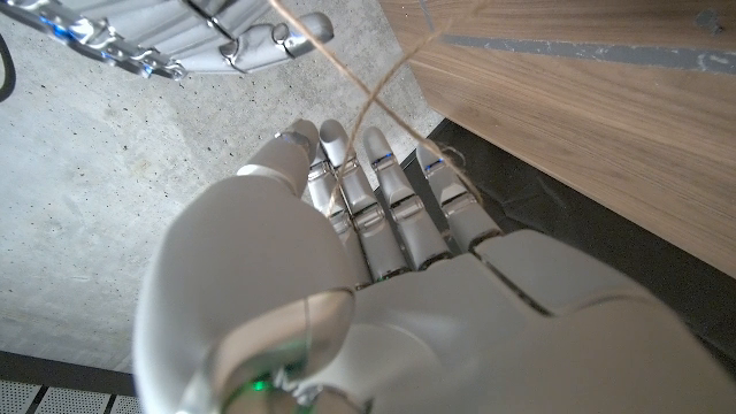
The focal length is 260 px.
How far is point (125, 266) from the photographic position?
821 mm

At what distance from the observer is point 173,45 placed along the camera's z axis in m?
0.129

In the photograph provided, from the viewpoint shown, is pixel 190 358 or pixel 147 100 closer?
pixel 190 358

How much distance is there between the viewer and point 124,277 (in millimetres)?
839

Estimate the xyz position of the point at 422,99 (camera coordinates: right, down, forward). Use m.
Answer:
(0.196, -0.344, 0.836)

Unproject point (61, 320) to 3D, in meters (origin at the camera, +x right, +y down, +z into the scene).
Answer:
(-0.998, 0.324, 0.850)

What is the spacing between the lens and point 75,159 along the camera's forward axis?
0.637 m

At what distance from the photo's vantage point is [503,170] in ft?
1.931

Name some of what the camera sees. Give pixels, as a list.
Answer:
- thin loose strand (367, 106)

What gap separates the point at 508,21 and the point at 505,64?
7.0 centimetres

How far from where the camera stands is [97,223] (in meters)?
0.730

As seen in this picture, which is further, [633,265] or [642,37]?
[633,265]

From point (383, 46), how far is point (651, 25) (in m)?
0.605

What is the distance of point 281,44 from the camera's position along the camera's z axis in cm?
13.7

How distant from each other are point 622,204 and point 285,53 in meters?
0.499

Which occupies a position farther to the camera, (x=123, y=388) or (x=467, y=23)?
(x=123, y=388)

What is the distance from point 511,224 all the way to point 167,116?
2.763 feet

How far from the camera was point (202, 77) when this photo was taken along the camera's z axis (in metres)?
0.631
